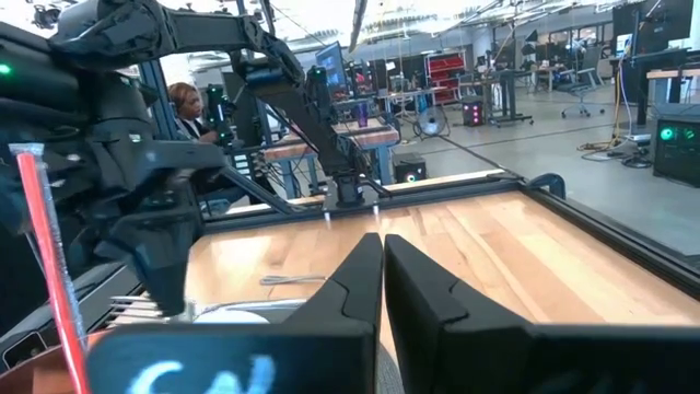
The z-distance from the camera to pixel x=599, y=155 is 3.622 m.
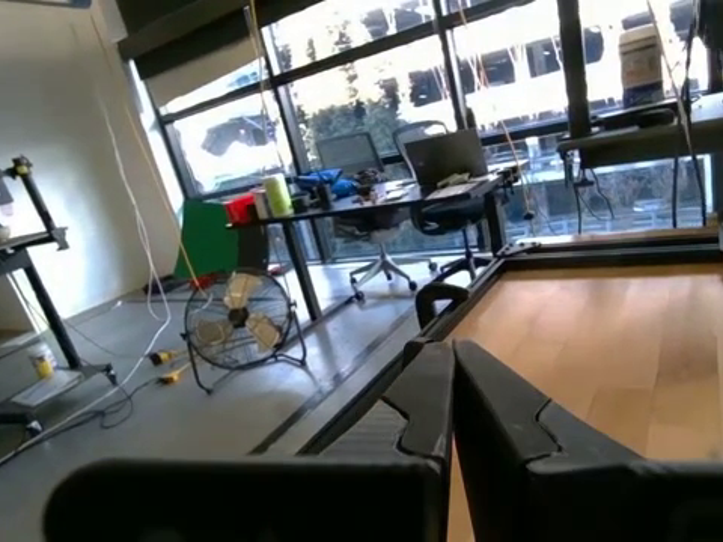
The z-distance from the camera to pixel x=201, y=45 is 4.490 m.
